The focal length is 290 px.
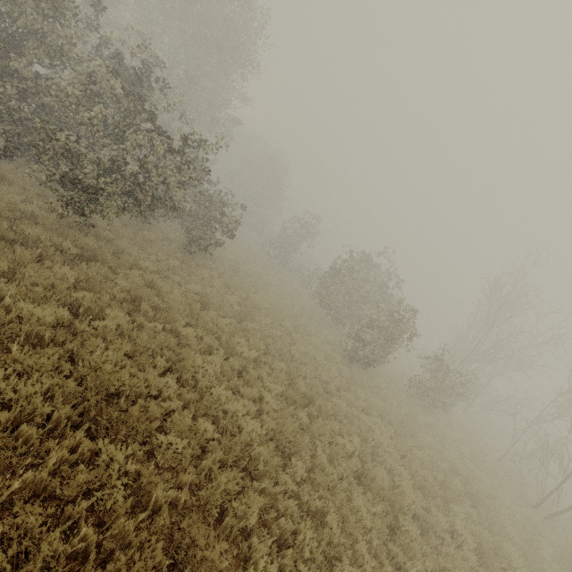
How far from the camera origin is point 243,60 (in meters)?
22.4

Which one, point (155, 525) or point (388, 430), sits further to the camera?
point (388, 430)

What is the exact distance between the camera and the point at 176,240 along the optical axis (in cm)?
1617

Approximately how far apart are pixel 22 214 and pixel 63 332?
18.0ft

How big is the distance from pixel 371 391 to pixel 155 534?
12.0 m

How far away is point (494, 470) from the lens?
46.3 ft

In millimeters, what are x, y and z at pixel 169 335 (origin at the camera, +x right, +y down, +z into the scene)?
(-3194, 1358, 7832)

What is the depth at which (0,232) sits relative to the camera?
668 centimetres

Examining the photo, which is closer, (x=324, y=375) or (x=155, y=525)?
(x=155, y=525)

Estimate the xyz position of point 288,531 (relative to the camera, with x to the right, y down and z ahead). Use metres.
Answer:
(0.04, 4.18, 4.88)

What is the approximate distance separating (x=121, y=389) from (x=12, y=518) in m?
2.47

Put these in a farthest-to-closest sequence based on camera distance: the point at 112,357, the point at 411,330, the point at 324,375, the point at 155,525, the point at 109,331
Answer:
the point at 411,330 → the point at 324,375 → the point at 109,331 → the point at 112,357 → the point at 155,525

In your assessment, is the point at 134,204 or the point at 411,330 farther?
the point at 411,330

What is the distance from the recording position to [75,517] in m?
3.25

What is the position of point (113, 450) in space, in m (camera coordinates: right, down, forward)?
(-2.33, 2.23, 3.87)

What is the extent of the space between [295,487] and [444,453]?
10.8 m

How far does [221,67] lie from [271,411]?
23475 mm

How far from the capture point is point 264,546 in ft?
14.6

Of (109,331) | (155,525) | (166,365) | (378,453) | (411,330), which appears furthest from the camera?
(411,330)

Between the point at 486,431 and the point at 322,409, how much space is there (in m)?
21.5

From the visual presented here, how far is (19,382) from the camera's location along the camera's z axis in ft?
14.2

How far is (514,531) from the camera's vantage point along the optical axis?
9.73 meters

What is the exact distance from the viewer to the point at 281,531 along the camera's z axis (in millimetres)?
4855
